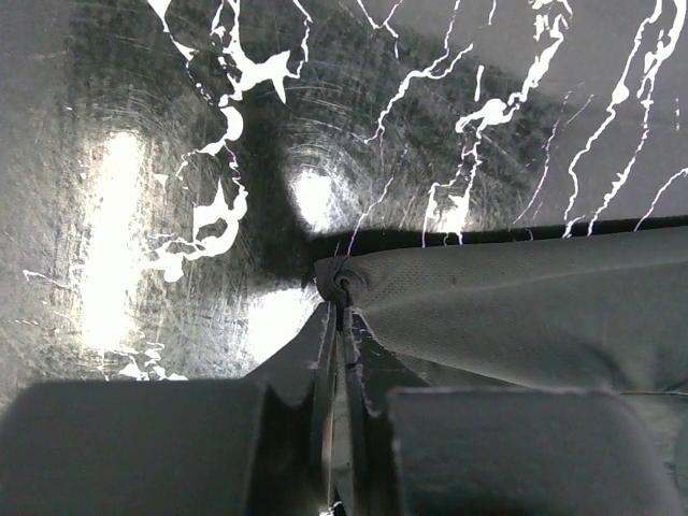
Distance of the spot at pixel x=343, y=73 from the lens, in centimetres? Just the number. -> 13.5
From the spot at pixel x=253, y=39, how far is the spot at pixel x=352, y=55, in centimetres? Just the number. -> 3.1
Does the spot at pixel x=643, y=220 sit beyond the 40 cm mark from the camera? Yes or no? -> no
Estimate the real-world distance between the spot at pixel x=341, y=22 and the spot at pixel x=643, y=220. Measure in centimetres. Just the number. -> 16.4
